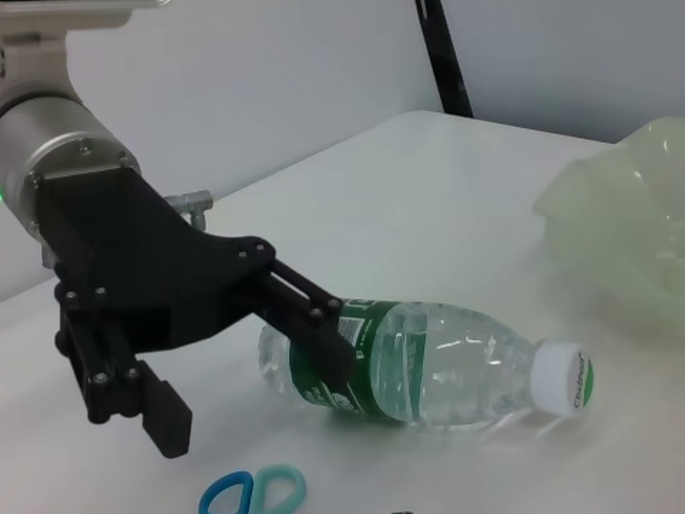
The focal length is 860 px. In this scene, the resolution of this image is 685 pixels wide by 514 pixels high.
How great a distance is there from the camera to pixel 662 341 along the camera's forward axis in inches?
17.07

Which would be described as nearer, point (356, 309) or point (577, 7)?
point (356, 309)

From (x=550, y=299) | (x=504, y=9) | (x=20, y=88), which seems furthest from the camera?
(x=504, y=9)

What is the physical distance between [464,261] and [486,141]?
0.228 m

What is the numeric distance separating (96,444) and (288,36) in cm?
47.7

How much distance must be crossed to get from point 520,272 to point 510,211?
0.096 meters

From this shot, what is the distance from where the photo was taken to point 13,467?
528 mm

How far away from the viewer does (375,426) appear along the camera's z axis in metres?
0.447

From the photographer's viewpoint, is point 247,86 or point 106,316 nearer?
point 106,316

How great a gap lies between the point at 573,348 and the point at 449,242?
0.247 metres

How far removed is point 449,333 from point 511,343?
2.9 centimetres

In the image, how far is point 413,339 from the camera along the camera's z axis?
40.9 centimetres

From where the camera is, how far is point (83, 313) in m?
0.305

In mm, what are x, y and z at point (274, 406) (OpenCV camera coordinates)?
(-39, 86, 495)

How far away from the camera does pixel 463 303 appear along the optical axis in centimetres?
53.1

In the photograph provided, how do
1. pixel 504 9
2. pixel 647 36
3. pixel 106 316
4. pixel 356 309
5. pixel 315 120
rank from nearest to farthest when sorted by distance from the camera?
pixel 106 316 < pixel 356 309 < pixel 647 36 < pixel 504 9 < pixel 315 120

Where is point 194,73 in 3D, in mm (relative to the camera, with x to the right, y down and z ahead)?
(-141, -175, 827)

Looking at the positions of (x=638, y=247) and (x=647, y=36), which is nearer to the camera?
(x=638, y=247)

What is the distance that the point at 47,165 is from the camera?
13.66 inches

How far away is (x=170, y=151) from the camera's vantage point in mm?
842

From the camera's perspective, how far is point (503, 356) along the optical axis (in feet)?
1.285

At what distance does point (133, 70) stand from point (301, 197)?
0.634 ft

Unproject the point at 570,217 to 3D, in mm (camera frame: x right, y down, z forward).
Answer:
(129, -23, 485)
